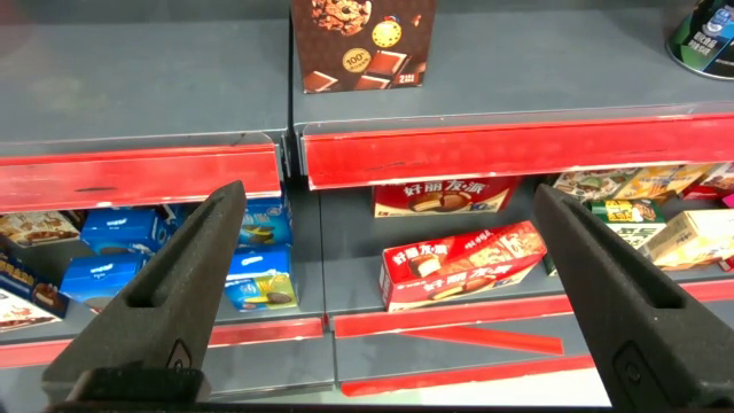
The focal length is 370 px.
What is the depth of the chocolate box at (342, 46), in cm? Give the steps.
Actual size ~ 10.3 cm
Edge pixels: (297, 46), (428, 46)
Apparent size = 428 - 297 = 131 px
Distance from the camera = focal length * actual size / apparent size = 370 * 10.3 / 131 = 29.1 cm
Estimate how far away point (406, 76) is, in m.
0.32
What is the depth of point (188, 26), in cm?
34.7
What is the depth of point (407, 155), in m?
0.30
